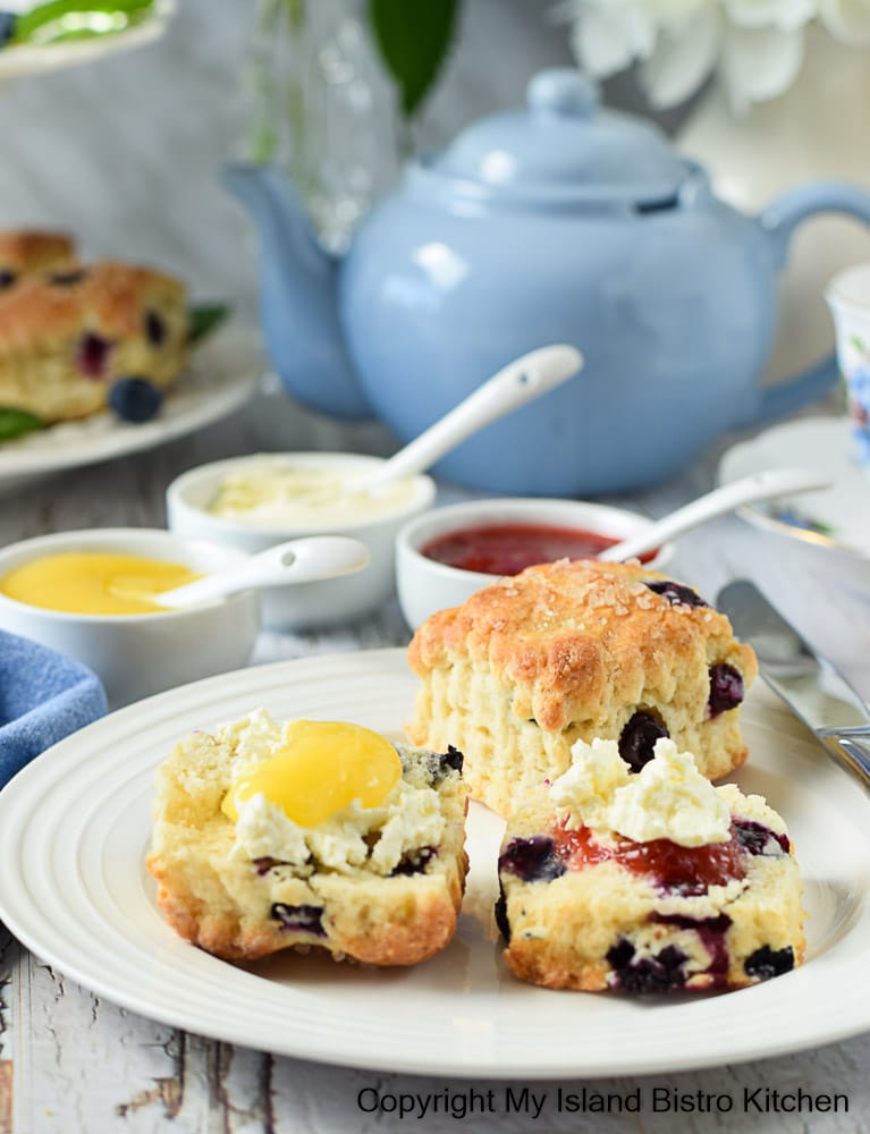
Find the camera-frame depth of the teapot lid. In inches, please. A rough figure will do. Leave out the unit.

26

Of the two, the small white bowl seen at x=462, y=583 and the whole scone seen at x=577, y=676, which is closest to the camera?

whole scone

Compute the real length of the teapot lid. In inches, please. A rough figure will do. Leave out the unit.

3

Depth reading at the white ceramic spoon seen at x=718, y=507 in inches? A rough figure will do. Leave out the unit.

22

